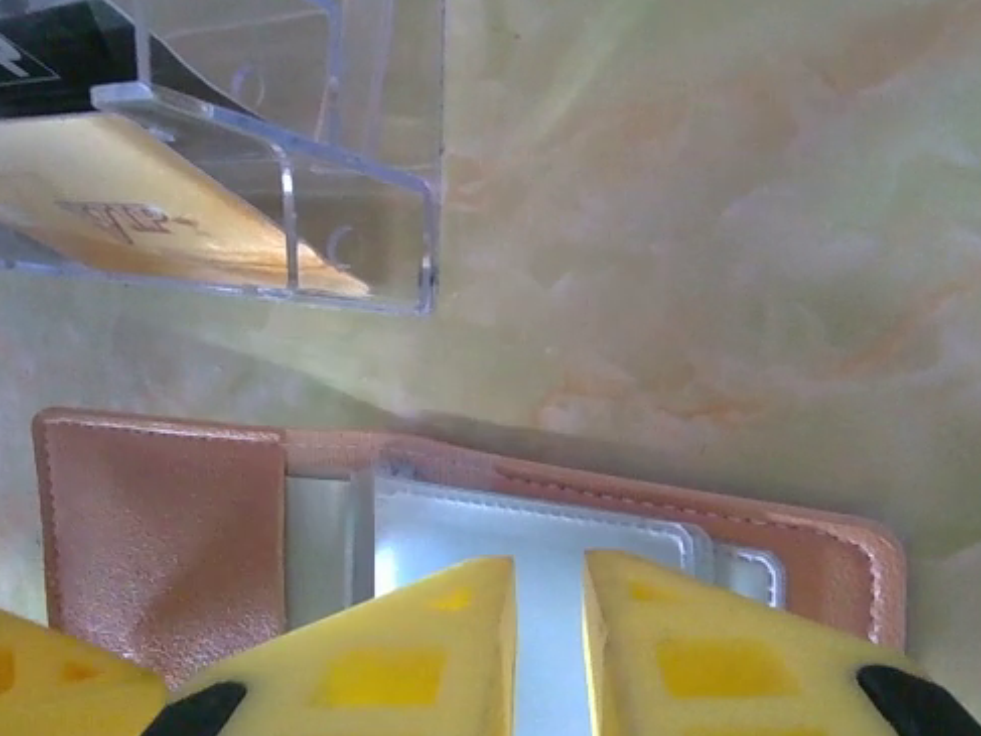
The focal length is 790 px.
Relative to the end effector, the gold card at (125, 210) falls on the left.
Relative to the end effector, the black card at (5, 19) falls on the left.
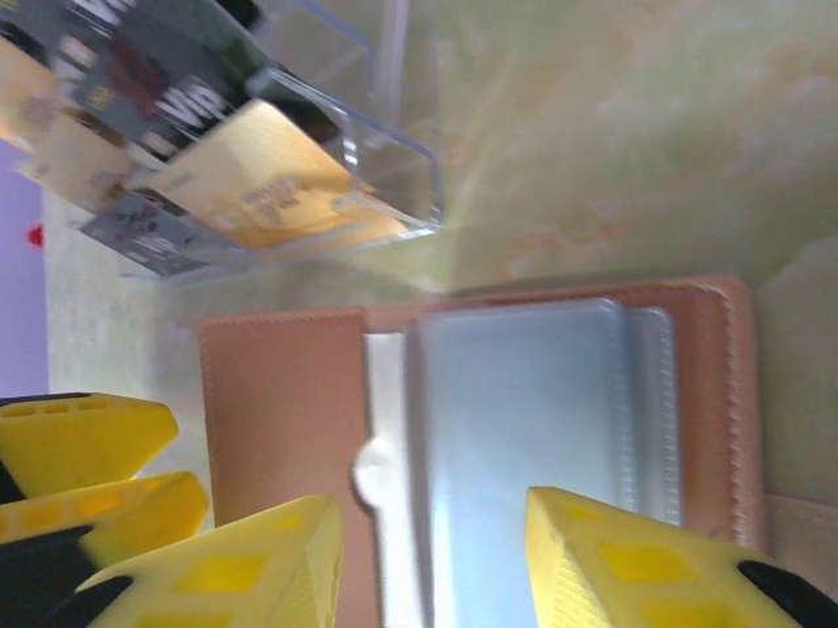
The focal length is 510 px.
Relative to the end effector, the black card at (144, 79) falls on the left.
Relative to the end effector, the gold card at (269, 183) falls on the left.
